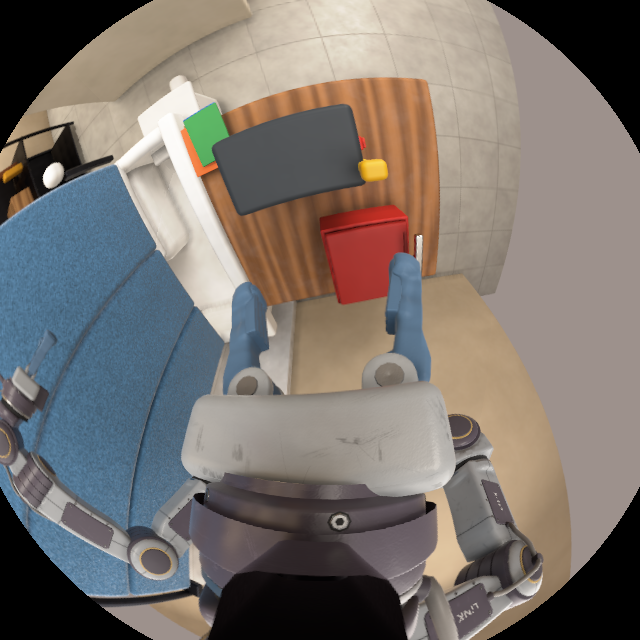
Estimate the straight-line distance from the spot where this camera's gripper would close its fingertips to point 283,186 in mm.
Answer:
251

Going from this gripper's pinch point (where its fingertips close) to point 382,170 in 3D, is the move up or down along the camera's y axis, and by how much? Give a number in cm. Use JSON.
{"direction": "up", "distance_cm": 16.7}

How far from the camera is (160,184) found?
777 mm

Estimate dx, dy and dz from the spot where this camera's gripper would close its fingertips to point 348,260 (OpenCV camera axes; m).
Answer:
(0.063, -0.113, 0.355)

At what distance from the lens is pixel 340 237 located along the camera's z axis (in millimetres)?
436

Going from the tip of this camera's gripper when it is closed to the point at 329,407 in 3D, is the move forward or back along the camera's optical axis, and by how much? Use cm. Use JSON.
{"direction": "back", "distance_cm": 7.4}

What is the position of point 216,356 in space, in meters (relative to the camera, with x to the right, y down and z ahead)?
(-0.585, 0.206, 1.123)

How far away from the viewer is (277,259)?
59.7cm

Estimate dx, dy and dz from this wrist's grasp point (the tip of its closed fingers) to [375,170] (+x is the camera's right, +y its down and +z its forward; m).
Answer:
(0.068, -0.166, 0.101)

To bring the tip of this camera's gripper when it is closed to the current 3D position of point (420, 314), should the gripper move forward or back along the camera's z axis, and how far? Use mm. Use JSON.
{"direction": "back", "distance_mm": 42}

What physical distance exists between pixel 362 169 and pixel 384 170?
0.028 meters

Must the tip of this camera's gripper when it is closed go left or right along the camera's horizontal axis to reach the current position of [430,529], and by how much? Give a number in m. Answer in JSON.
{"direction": "right", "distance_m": 0.022}

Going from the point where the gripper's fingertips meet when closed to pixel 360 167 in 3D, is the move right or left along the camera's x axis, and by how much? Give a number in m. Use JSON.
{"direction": "right", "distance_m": 0.050}

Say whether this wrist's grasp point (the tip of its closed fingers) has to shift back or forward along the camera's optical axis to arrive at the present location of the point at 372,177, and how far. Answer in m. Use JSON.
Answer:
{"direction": "forward", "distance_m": 0.109}

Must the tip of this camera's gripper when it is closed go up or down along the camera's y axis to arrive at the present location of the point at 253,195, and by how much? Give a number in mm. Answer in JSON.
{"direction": "up", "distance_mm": 173}

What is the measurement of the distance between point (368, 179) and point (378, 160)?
30mm

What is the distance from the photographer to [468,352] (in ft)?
3.474

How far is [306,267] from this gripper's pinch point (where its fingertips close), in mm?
517

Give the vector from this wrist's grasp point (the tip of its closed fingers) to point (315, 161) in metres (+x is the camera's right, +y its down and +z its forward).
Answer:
(-0.008, -0.209, 0.137)

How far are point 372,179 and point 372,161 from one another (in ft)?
0.081
